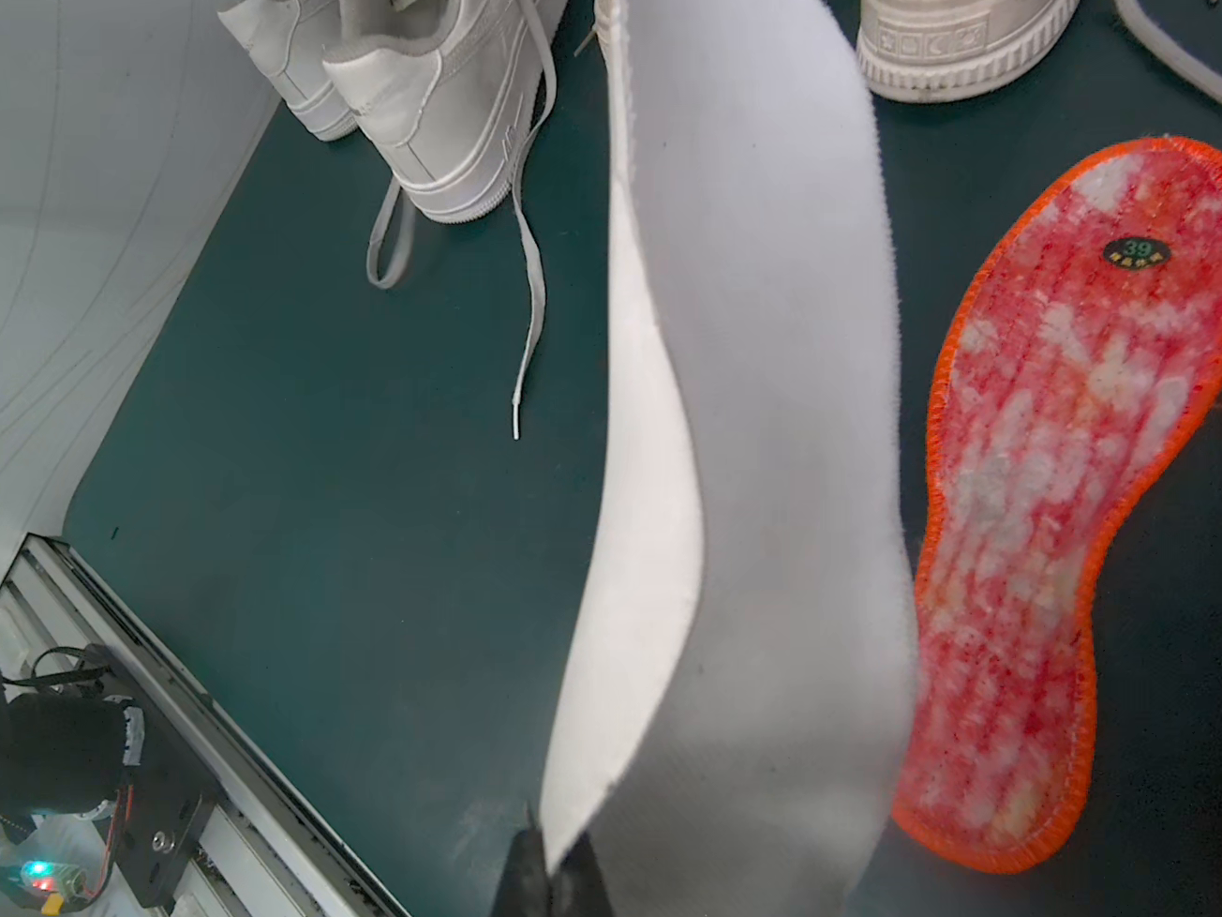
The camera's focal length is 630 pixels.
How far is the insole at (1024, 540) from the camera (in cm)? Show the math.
True size ≈ 24.5 cm
Edge pixels: (922, 842), (1162, 138)
Size in the image = √((1162 − 922)² + (842 − 138)²) = 744 px
Distance from the camera = focal length × true size ÷ size in the image = 630 × 24.5 ÷ 744 = 20.7 cm
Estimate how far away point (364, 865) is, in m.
0.303
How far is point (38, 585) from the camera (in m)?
0.537
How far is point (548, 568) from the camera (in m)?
0.303
